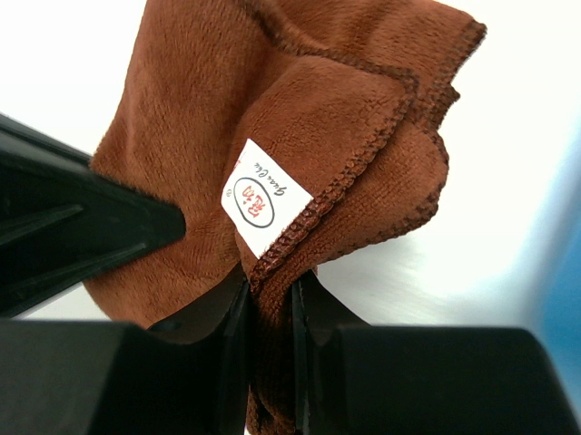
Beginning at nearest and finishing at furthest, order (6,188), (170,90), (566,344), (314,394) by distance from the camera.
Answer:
(314,394), (6,188), (170,90), (566,344)

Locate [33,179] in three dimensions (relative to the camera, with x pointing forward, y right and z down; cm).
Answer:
(10.3, -7.6, -1.3)

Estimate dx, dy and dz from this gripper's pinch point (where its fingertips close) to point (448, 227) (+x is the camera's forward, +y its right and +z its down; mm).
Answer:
(59, 99, -14)

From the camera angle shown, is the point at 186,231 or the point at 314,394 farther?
the point at 186,231

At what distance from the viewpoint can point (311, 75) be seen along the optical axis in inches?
4.23

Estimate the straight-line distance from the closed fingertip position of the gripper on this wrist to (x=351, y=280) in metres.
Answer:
0.09

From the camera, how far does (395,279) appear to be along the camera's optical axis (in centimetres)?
21.8

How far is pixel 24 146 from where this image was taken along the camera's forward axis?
0.11 meters

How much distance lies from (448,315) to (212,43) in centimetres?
18.9

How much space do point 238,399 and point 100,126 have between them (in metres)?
0.27

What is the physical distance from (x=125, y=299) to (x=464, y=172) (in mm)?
189

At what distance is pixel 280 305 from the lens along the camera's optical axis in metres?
0.10

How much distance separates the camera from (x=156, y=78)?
0.399ft

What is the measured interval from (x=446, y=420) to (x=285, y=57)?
114mm

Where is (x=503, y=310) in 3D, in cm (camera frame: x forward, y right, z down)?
(20.0, 12.1, 5.0)

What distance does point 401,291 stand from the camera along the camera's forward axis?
0.711 feet

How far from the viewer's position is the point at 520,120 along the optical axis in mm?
196

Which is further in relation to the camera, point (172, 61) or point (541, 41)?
point (541, 41)

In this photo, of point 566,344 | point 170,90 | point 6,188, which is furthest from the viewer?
point 566,344

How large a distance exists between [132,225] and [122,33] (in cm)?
22.2

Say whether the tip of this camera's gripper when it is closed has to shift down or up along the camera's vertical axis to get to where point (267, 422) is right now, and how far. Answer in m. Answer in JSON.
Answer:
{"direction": "down", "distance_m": 0.046}

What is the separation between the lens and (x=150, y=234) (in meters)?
0.13

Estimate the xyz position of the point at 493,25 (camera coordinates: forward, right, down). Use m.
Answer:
(0.199, 0.115, -0.112)

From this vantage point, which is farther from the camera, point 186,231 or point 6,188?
point 186,231

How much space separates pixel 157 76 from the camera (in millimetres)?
122

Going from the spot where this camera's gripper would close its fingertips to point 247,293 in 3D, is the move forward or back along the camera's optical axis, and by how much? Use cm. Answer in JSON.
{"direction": "back", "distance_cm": 4.8}
